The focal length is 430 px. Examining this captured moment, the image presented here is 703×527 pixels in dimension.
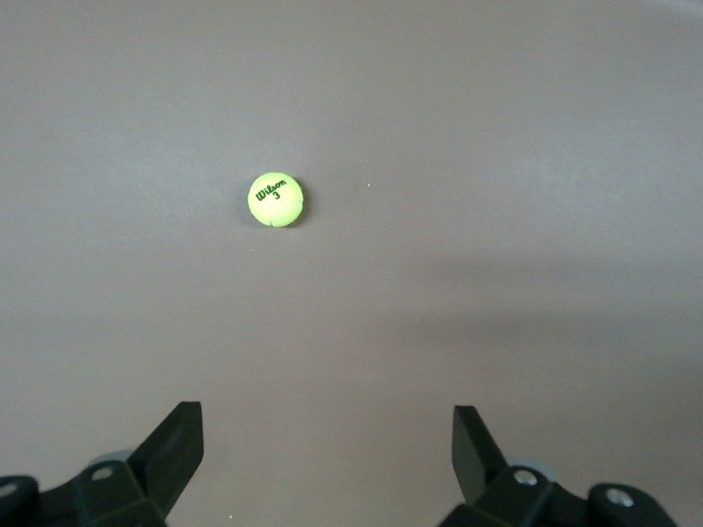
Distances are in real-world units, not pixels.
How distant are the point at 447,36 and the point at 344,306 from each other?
1.258 feet

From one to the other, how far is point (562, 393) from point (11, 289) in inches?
31.40

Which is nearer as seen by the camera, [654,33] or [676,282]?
[654,33]

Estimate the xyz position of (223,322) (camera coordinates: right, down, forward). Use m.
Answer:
(-0.185, 0.076, 0.598)

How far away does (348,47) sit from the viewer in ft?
1.810

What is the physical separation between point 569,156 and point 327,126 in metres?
0.328

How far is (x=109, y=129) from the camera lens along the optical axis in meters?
0.562

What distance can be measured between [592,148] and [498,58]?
176 millimetres

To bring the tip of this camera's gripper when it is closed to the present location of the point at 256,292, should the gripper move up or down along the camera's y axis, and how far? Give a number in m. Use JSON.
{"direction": "up", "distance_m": 0.028}

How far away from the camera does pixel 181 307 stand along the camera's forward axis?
0.595m

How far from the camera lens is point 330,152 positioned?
1.865 feet

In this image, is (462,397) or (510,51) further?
(462,397)

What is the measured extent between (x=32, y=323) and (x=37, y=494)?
62.2cm

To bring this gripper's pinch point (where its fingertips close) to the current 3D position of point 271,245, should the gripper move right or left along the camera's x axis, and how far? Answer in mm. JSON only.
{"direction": "left", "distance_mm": 103}

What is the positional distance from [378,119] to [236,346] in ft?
1.211

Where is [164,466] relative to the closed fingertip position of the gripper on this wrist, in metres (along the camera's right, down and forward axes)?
(-0.045, -0.005, -0.042)

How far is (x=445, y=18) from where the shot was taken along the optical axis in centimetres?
54.8

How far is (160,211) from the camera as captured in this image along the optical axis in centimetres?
57.7

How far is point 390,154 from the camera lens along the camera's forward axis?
57.0cm

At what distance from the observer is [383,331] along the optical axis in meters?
0.601

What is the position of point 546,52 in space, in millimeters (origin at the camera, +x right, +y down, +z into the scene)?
(252, -284, 555)

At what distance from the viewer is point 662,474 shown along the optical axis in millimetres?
635

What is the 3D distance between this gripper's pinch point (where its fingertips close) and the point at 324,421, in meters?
0.482

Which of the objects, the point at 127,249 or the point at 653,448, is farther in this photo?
the point at 653,448

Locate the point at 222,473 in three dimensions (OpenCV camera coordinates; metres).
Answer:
(-0.197, 0.306, 0.628)
